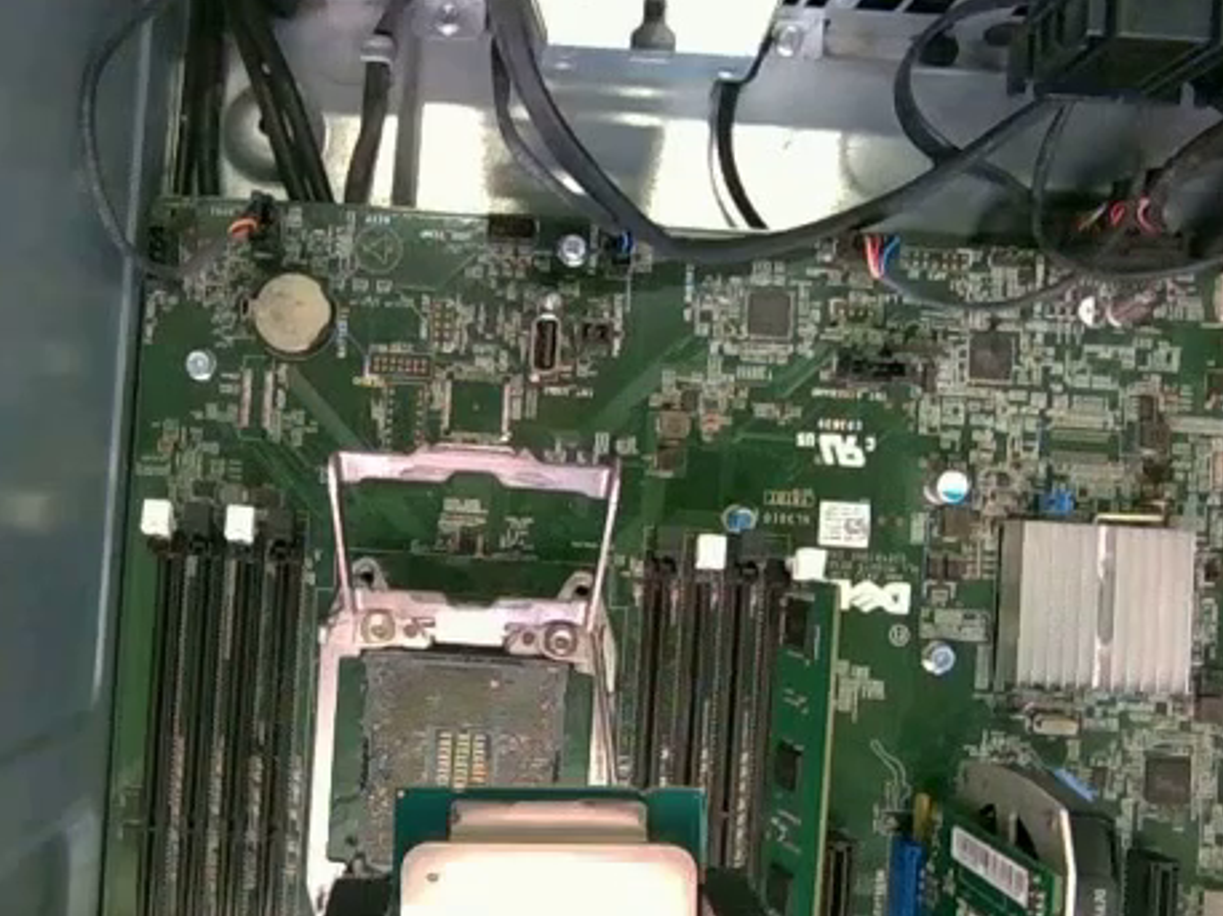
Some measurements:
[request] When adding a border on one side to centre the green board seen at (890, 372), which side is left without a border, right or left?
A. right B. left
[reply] B. left
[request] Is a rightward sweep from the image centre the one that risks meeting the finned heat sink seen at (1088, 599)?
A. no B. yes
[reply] B. yes
